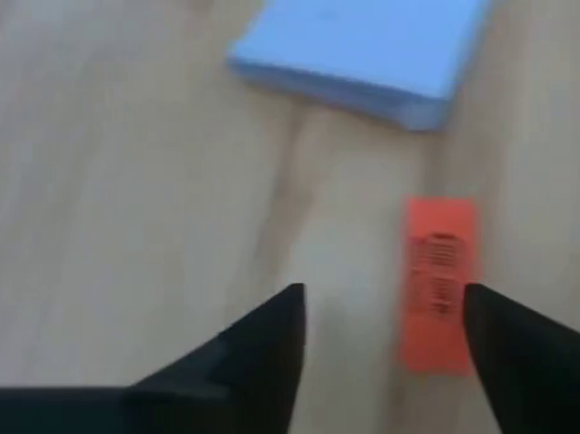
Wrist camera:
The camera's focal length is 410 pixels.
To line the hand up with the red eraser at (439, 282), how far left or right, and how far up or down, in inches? 0.6 in to the right / 0.0 in up.
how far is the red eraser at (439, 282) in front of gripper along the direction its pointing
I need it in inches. Approximately 0.4 in.
